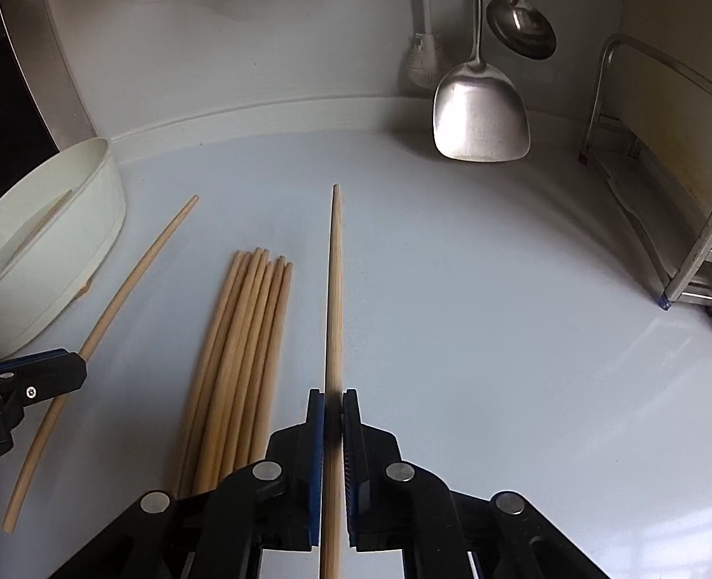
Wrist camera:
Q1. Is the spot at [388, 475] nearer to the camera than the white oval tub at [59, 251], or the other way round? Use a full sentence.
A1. From the camera's viewpoint, the closer of the white oval tub at [59, 251] and the spot at [388, 475] is the spot at [388, 475].

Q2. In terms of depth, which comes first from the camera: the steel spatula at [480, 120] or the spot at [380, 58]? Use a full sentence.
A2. Looking at the steel spatula at [480, 120] and the spot at [380, 58], the camera sits closer to the steel spatula at [480, 120].

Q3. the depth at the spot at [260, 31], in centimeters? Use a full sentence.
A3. The camera sees the spot at [260, 31] at a depth of 30.3 cm.

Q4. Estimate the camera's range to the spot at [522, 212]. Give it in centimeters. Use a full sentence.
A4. Seen from the camera, the spot at [522, 212] lies at a depth of 26.5 cm.

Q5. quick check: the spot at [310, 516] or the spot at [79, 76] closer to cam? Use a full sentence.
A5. Out of the spot at [310, 516] and the spot at [79, 76], closest to the camera is the spot at [310, 516].

